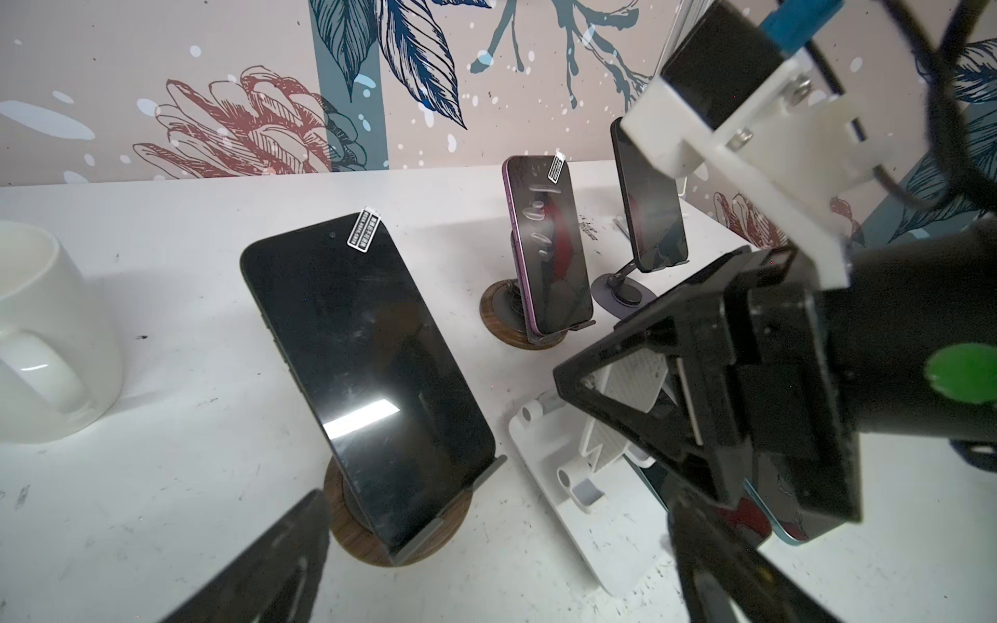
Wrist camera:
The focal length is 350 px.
Going by the image alone, is the white stand @ (618, 533) on the right or the left of the dark phone @ (358, 338)? -> right
The dark phone @ (358, 338) is the target. Does the purple phone @ (548, 252) need to go farther from the camera or closer to it to reach it? Answer with one word. -> closer
Horizontal direction for moving the dark phone @ (358, 338) to the purple phone @ (548, 252)? (left/right) -> right
The purple phone @ (548, 252) remains still. In the picture, must the white stand @ (618, 533) travel down or up to get to it? -> up
